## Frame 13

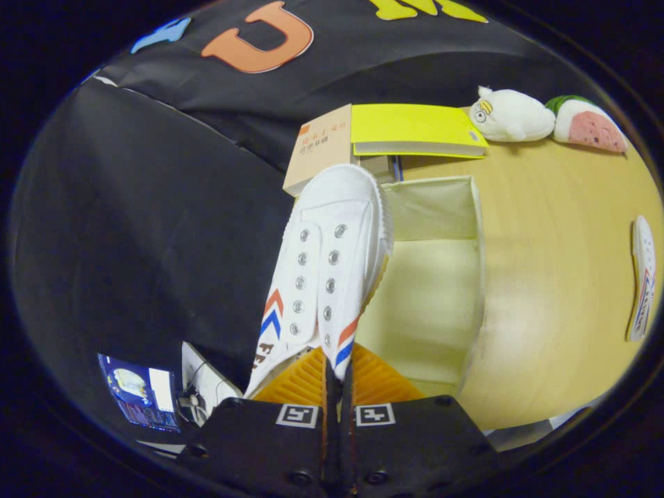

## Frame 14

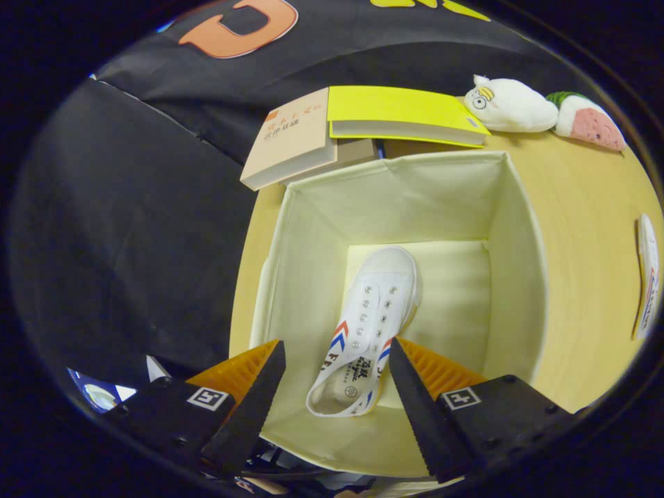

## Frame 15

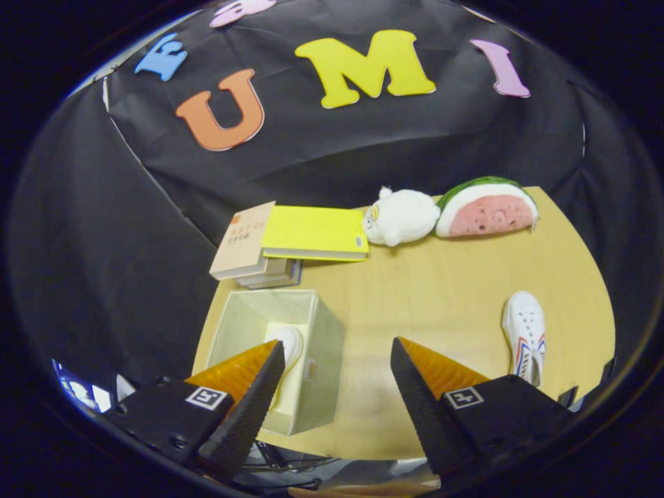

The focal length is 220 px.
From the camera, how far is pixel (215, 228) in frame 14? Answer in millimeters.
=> 717
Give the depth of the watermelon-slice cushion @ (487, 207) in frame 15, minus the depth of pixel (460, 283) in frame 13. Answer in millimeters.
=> 112
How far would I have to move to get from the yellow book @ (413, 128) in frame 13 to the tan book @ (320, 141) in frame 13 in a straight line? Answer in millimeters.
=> 207
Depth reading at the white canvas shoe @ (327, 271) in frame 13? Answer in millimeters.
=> 130
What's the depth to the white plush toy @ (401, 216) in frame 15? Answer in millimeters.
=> 490
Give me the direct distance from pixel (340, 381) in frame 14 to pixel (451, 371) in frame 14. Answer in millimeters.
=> 184
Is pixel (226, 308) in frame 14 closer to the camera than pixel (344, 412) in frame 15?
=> no
